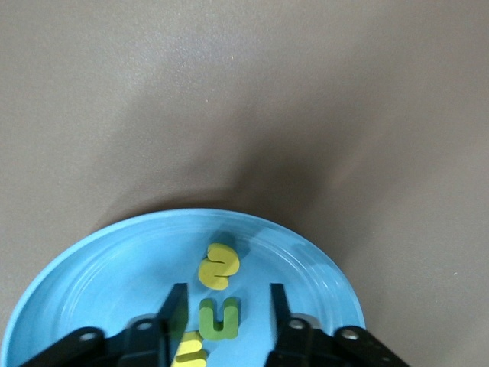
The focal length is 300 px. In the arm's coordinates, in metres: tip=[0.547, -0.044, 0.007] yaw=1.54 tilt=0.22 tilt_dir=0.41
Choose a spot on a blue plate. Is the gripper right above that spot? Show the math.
Blue plate: at (116, 277)
Spot straight below the gripper: (227, 287)
Error right in the picture ≈ -0.060 m
Error up in the picture ≈ 0.012 m
Picture right, in the arm's axes = (cos(yaw), sin(yaw)) = (cos(1.54), sin(1.54)) = (0.031, 1.000)
Picture up, in the arm's axes = (-sin(yaw), cos(yaw)) = (-1.000, 0.031)
Move = error right × picture right + error up × picture up = -0.060 × (0.031, 1.000) + 0.012 × (-1.000, 0.031) = (-0.014, -0.060) m
New position = tip + move = (0.547, -0.044) + (-0.014, -0.060) = (0.533, -0.104) m
Length of the move = √((-0.014)² + (-0.060)²) = 0.062 m
Lined up (within 0.02 m)? 0.062 ≥ 0.02, so no
